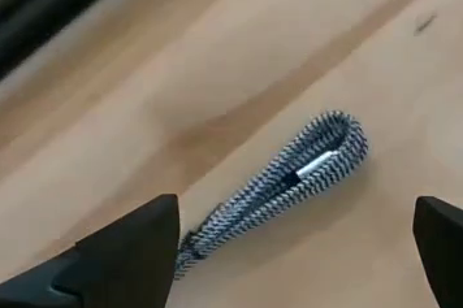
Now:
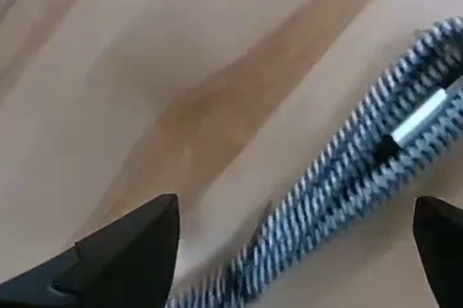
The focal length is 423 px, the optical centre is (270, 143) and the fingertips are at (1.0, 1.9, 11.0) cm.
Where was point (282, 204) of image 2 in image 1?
[226, 204]
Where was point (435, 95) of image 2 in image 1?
[325, 152]
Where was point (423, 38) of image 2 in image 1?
[317, 118]
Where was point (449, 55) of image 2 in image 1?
[334, 130]
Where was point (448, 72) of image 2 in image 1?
[334, 140]
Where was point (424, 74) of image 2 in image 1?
[320, 139]
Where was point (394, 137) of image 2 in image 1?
[297, 173]
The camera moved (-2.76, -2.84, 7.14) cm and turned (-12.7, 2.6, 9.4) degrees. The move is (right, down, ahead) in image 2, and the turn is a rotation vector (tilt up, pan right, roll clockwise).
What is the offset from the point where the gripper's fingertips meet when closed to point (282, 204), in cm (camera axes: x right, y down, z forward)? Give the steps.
Match in image 1: (226, 204)
Lens distortion: small
Corrected for the turn = (226, 204) rotated by (12.7, -2.6, -9.4) degrees = (210, 118)
Disparity in y = 118 − 204 = -86 px
Pixels from centre = 118 − 143 = -25 px
Depth = (focal length × move down − pixels from centre × move ahead) / disparity = (423 × (-2.84) − (-25) × 7.14) / (-86) = (-1201.32 − (-178.5)) / (-86) = -1022.82 / (-86) = 11.9 cm
Right of the camera = (x − centre x) × depth / focal length = (282 − 270) × 11.9 / 423 = 0.3 cm
Down from the camera = (y − centre y) × depth / focal length = (204 − 143) × 11.9 / 423 = 1.7 cm
Offset = (right, down, depth) − fingertips = (0.3, 1.7, 11.9) − (1.0, 1.9, 11.0) = (-0.7, -0.2, 0.9) cm
If I closed now, would that point be between the fingertips? maybe
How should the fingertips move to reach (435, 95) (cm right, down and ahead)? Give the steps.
Match in image 1: (325, 152)
Lens distortion: small
Corrected for the turn = (325, 152) rotated by (12.7, -2.6, -9.4) degrees = (300, 50)
Disparity in x = 300 − 435 = -135 px
Pixels from centre = 300 − 270 = 30 px
Depth = (focal length × move right − pixels from centre × move ahead) / disparity = (423 × (-2.76) − 30 × 7.14) / (-135) = (-1167.48 − 214.2) / (-135) = -1381.68 / (-135) = 10.2 cm
Right of the camera = (x − centre x) × depth / focal length = (435 − 270) × 10.2 / 423 = 4.0 cm
Down from the camera = (y − centre y) × depth / focal length = (95 − 143) × 10.2 / 423 = -1.2 cm
Offset = (right, down, depth) − fingertips = (4.0, -1.2, 10.2) − (1.0, 1.9, 11.0) = (3.0, -3.1, -0.8) cm
If I closed now, would that point be between the fingertips? no
